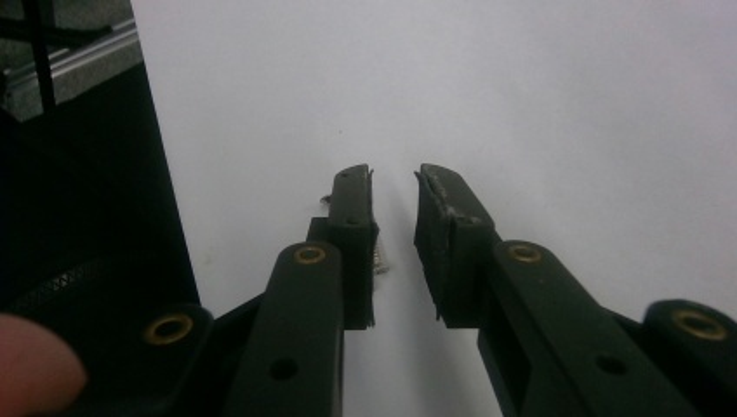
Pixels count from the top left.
Q1. Depth to the point at x=478, y=91, please.
A1. 142 mm

Q2. What distance is the point at x=25, y=209 from the camera at?
A2. 219 mm

Q3. Is the point at x=595, y=216 out past 100 mm from the camera? Return a boolean.
A3. true

Q4. Is the point at x=393, y=365 further back in the scene than the point at x=188, y=108? Return a boolean.
A4. false

